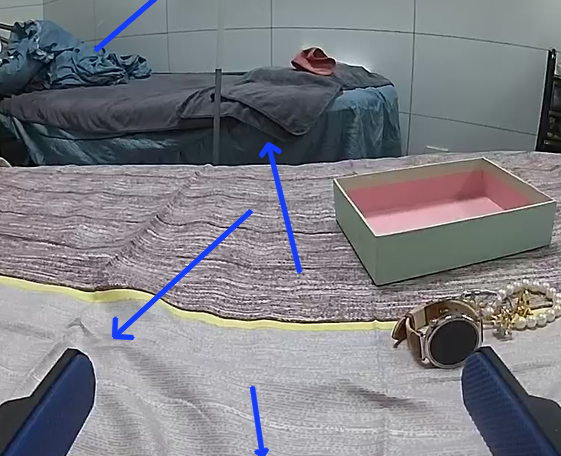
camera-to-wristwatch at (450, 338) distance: 282 mm.
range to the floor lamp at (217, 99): 999 mm.
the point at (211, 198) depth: 580 mm.
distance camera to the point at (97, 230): 497 mm.
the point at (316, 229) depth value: 510 mm.
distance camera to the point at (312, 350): 321 mm.
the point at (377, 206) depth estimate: 521 mm.
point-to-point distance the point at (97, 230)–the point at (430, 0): 1406 mm.
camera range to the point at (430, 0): 1394 mm.
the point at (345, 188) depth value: 507 mm.
